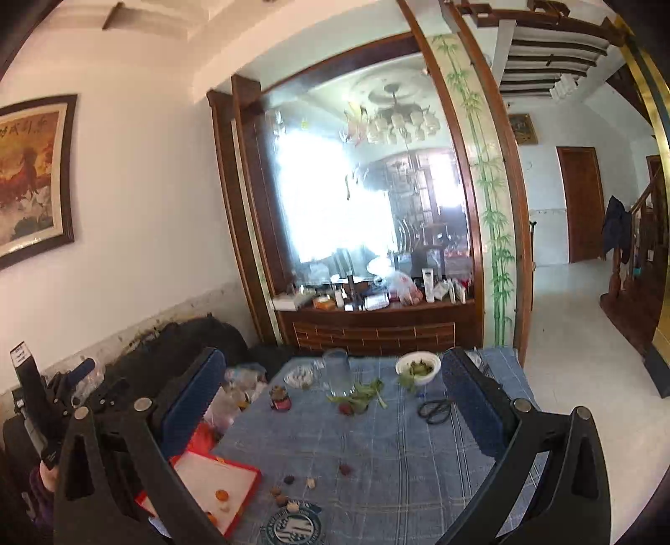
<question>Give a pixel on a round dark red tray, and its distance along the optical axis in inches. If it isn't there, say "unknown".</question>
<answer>unknown</answer>
<question>The point at [300, 186] — depth in inches?</question>
<answer>The point at [300, 186] lies at roughly 62 inches from the camera.</answer>
<question>Find a small jar. Give the pixel, then the depth in inches. If it isn't there, say "unknown".</question>
<answer>[279, 398], 30 inches</answer>
<question>Point to the red-rimmed tray, then give the depth in inches. If it isn't there, say "unknown".</question>
<answer>[247, 472], 20 inches</answer>
<question>Say the depth of the point at [381, 496]. (Unit: inches)</question>
<answer>Along the camera's viewing axis, the point at [381, 496] is 16 inches out.</answer>
